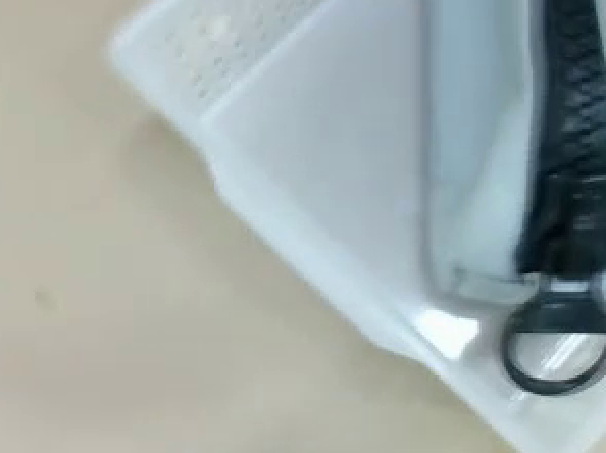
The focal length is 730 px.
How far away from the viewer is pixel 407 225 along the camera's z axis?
0.316 metres

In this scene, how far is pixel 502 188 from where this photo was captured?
230 millimetres

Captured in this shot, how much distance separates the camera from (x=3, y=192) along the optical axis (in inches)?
13.25

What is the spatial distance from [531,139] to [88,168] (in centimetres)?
20.5

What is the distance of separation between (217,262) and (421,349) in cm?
11.0

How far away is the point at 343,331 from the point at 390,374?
2.7 centimetres

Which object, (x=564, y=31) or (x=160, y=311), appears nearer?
(x=564, y=31)

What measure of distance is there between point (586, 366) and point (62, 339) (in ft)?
0.728

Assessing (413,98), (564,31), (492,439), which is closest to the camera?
(564,31)

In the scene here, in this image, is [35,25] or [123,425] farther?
[35,25]

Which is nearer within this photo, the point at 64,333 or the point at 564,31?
the point at 564,31

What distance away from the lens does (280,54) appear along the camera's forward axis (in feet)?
1.108

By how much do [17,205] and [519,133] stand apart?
232 millimetres

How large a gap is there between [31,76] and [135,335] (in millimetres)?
142

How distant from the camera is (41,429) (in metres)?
0.309

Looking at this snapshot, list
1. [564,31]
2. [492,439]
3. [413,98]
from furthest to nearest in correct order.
[413,98], [492,439], [564,31]

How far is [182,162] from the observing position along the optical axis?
1.090ft

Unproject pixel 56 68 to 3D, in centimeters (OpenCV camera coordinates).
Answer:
(-12.4, -8.0, 35.0)

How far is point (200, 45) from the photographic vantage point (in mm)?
291

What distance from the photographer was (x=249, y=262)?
0.319 metres

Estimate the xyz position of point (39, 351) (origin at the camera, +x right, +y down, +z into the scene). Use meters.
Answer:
(-0.120, 0.055, 0.317)

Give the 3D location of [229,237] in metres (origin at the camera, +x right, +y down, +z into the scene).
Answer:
(-0.032, 0.005, 0.322)

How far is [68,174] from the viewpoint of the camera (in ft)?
1.101
